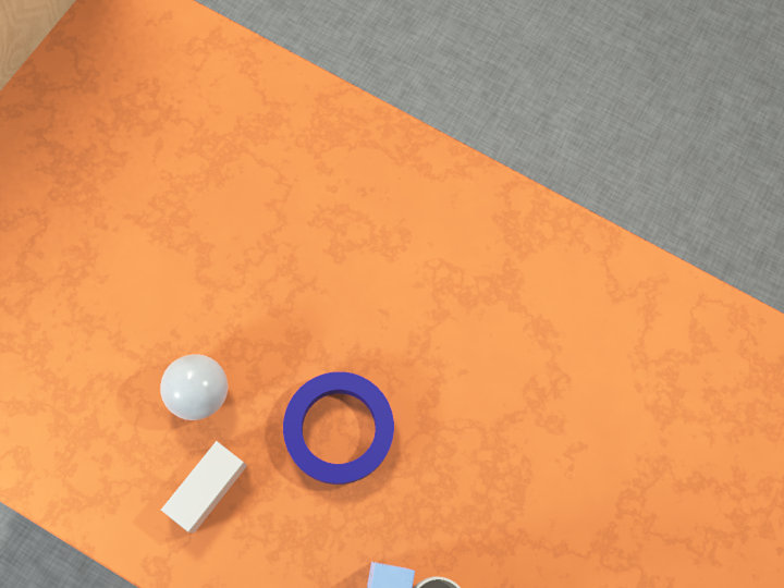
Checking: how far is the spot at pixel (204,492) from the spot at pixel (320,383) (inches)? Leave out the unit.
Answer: 6.2
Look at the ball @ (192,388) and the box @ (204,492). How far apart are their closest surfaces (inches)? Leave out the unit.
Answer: 1.0
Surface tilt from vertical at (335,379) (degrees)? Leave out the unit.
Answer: 90
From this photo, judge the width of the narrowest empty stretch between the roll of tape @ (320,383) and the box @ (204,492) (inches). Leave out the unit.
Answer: 1.7
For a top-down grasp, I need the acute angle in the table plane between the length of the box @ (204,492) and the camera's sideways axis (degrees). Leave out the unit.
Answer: 54
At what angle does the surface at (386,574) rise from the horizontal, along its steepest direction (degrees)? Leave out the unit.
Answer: 0
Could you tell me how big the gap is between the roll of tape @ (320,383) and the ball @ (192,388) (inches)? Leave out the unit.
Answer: 2.4
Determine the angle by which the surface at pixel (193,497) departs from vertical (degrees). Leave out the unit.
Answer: 90
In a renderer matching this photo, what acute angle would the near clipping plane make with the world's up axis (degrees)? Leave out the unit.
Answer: 72
